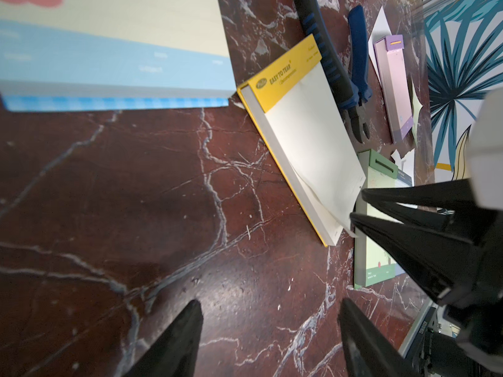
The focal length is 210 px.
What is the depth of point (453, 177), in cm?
60.8
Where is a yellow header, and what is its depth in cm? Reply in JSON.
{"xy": [271, 84], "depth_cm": 14.0}
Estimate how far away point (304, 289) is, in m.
0.177
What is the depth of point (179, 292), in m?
0.109
